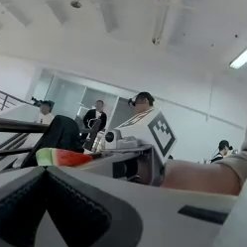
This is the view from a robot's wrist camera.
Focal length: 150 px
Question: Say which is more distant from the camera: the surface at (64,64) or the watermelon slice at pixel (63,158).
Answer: surface at (64,64)

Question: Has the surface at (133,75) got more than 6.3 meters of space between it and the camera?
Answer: No

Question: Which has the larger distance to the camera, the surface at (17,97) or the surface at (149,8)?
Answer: surface at (17,97)

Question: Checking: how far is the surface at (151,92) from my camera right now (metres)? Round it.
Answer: 3.3

